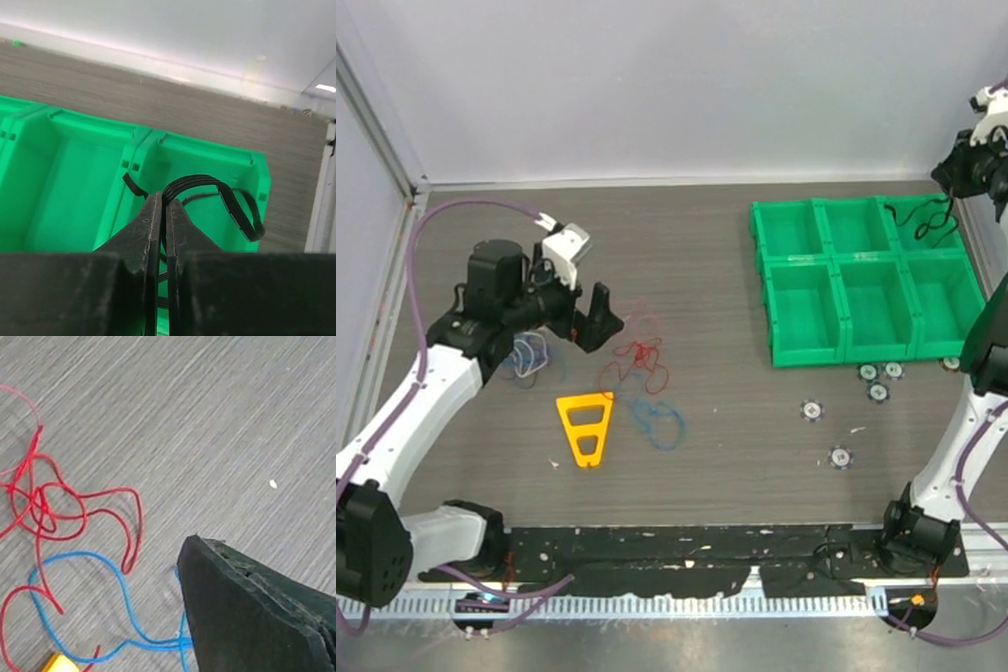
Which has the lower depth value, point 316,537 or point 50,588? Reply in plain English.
Closer: point 50,588
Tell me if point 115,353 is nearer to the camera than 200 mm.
No
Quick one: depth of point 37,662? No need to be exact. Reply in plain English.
Its depth is about 317 mm.
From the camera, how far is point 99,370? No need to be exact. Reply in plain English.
It's about 360 mm away.
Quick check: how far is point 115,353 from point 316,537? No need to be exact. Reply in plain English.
Around 173 mm.
